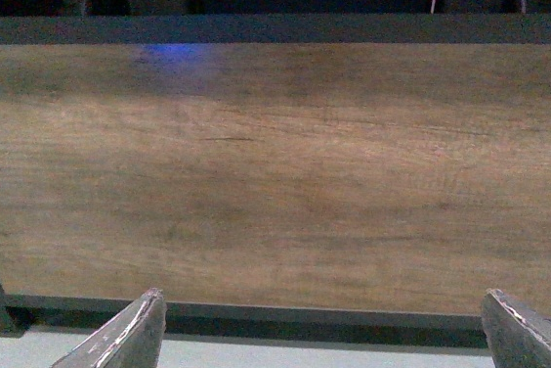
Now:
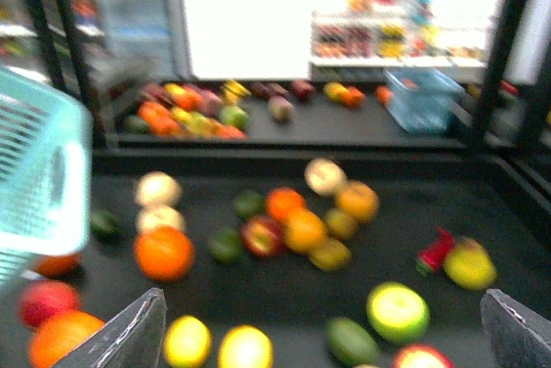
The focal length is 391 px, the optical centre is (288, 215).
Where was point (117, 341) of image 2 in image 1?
on the gripper
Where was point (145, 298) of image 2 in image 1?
on the gripper
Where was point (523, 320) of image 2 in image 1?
on the gripper
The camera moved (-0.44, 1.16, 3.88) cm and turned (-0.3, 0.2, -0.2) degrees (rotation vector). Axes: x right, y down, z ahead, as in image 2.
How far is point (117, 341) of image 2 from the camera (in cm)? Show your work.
In image 1: it moves with the camera, so can't triangulate
Depth ~ 7.8 cm
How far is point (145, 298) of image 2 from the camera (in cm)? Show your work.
In image 1: it moves with the camera, so can't triangulate
Depth ~ 9.1 cm
